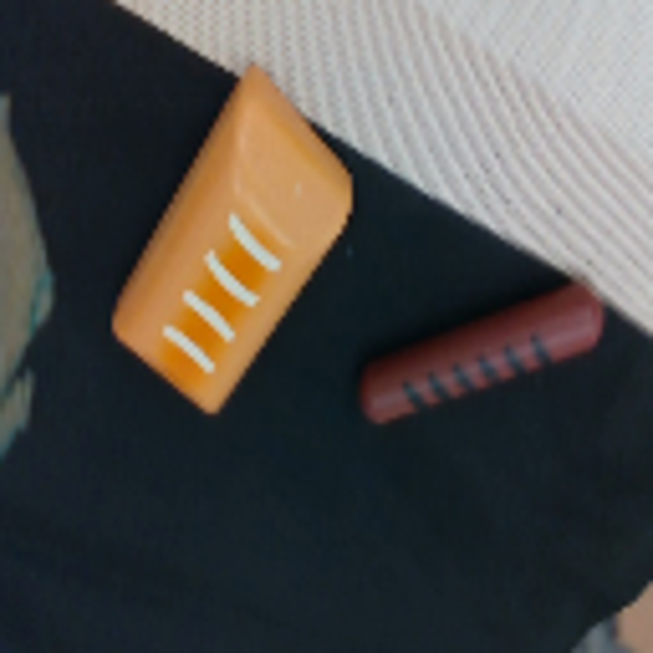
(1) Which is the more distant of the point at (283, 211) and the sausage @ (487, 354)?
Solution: The sausage @ (487, 354).
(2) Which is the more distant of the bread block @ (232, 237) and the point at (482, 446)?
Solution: The point at (482, 446).
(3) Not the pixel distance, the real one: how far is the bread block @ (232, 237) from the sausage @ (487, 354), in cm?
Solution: Roughly 10 centimeters.
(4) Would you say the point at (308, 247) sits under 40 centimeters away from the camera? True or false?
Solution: True.
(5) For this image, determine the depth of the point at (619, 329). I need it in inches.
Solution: Roughly 10 inches.
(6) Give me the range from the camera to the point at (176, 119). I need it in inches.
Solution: Roughly 9 inches.
